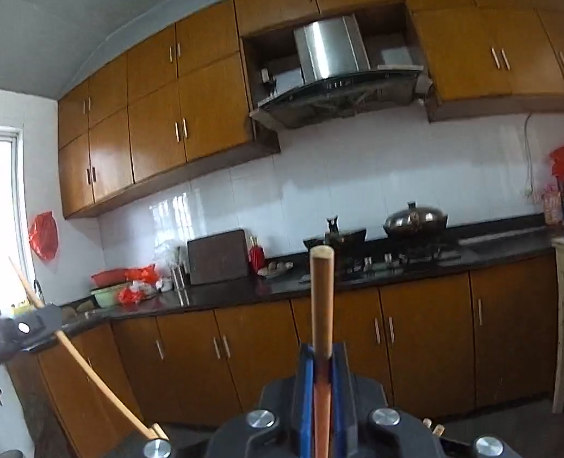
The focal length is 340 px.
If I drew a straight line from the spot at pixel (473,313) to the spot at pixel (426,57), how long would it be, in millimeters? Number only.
1200
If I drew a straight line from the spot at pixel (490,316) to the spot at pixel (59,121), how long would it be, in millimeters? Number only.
3066
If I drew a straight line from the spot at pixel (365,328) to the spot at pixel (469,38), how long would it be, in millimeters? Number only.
1486
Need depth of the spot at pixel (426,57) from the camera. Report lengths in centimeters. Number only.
135.2
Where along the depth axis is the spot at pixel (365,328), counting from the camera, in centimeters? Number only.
130.0
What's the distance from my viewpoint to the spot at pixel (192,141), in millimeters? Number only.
1730
